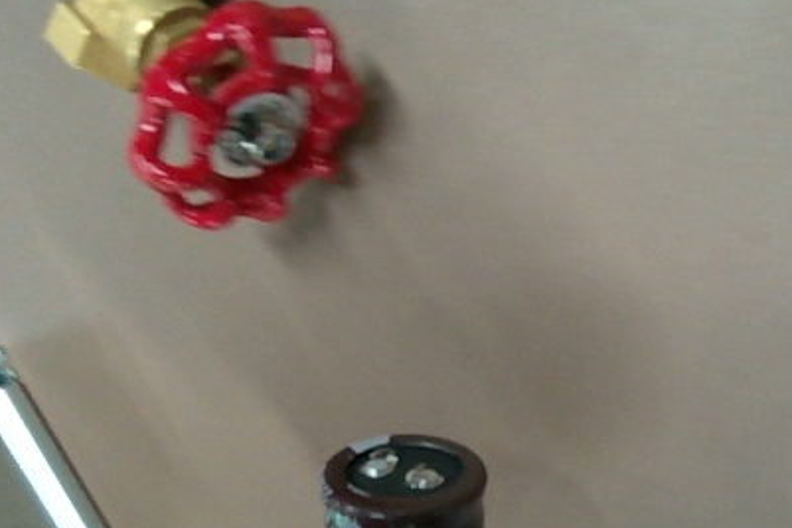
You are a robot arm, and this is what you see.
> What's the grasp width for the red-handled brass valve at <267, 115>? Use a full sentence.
The true width of the red-handled brass valve at <267, 115> is 2 inches.
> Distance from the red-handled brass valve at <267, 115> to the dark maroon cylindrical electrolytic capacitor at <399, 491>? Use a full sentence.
distance from the dark maroon cylindrical electrolytic capacitor at <399, 491> to the red-handled brass valve at <267, 115> is roughly 3 inches
